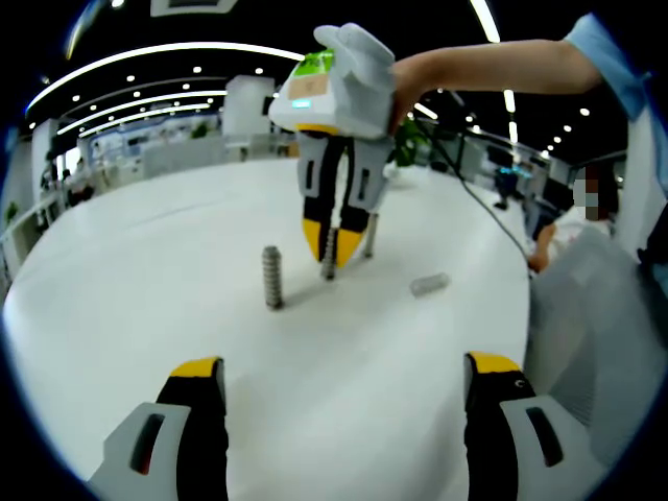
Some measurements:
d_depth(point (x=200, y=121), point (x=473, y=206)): 3.0 metres
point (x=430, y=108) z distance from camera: 4.1 metres
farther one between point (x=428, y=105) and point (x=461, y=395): point (x=428, y=105)
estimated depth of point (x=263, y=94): 3.7 metres
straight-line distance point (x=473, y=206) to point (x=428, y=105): 5.0 metres
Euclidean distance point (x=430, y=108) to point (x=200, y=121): 5.4 metres
